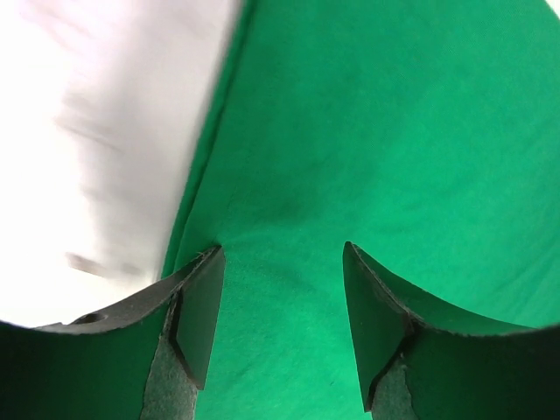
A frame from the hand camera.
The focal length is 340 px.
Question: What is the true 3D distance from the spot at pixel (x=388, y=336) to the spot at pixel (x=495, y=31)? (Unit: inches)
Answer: 6.8 inches

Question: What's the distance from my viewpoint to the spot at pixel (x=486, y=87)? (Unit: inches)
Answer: 7.4 inches

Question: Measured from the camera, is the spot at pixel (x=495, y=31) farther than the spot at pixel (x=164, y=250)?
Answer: yes

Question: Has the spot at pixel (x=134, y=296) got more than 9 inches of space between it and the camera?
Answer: no

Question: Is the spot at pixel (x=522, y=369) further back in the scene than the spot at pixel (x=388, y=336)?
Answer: no

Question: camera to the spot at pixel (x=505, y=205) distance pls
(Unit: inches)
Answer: 9.4 inches

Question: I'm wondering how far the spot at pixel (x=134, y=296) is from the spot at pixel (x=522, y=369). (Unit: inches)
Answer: 3.3 inches

